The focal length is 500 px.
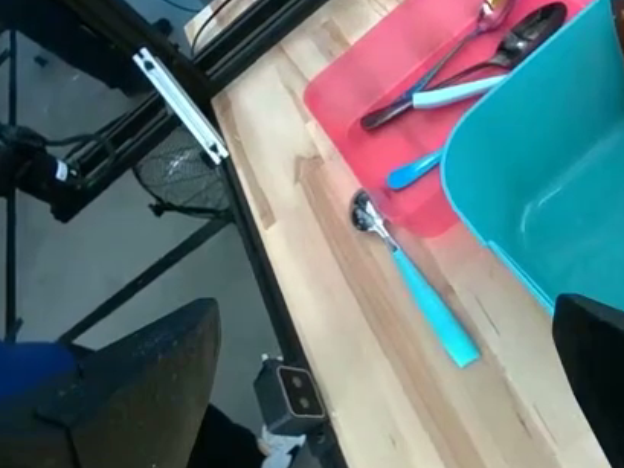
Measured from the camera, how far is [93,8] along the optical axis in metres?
0.54

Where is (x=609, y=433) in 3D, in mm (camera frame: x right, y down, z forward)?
(54, 36, 84)

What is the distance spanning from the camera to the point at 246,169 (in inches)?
22.62

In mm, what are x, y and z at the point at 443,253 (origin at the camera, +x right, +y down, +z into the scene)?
(108, 16, 401)

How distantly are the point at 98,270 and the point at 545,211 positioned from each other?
208.9 centimetres

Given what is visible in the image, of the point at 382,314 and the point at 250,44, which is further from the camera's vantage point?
the point at 250,44

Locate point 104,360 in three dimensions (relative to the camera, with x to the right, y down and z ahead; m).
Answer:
(-0.031, 0.019, 0.077)

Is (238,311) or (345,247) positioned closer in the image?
(345,247)

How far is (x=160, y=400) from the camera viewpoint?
8.1 centimetres

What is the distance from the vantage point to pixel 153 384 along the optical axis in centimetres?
7.9

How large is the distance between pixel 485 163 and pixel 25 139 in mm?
545

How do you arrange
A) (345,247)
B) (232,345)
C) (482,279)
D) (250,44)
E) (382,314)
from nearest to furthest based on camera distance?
(482,279) < (382,314) < (345,247) < (250,44) < (232,345)

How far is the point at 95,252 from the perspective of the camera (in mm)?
2218

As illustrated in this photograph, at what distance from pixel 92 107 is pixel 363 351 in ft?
9.00

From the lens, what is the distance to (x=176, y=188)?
4.964 ft

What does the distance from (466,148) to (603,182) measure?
0.415ft

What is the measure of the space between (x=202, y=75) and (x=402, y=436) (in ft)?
1.63

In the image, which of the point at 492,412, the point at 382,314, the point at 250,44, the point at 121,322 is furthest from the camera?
the point at 121,322

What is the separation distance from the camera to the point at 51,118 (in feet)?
9.80

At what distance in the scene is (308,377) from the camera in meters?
0.41

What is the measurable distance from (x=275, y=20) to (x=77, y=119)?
8.219 ft

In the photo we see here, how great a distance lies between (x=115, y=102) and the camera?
2622 millimetres
